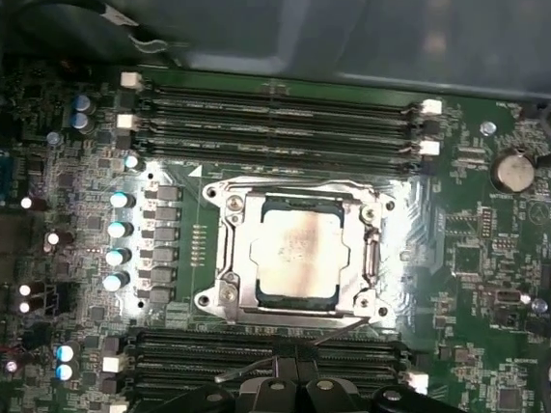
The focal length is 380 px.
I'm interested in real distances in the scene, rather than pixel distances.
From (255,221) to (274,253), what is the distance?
19 mm

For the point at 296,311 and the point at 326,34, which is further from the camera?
the point at 296,311

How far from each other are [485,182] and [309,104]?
10.7 centimetres

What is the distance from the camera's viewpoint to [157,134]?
19.6 centimetres

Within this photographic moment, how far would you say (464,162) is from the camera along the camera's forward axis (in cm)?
21.1

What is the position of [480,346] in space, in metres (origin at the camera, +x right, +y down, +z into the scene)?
(0.113, 0.077, 0.208)

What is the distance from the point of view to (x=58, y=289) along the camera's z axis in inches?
7.29

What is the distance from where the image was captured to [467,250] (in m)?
0.21

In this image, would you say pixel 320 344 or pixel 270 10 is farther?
pixel 320 344

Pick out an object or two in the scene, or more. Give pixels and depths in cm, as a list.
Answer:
- green motherboard [504,265]: 21.0 cm
- cpu [300,251]: 19.5 cm

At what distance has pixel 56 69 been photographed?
7.81 inches

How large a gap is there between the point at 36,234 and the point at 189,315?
9.0 centimetres

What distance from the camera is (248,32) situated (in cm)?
16.9

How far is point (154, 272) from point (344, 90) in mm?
138

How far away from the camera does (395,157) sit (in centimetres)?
20.6

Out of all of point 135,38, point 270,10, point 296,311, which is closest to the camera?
point 270,10

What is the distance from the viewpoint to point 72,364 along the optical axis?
190 mm

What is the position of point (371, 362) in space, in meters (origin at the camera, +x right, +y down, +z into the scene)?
(0.051, 0.082, 0.200)
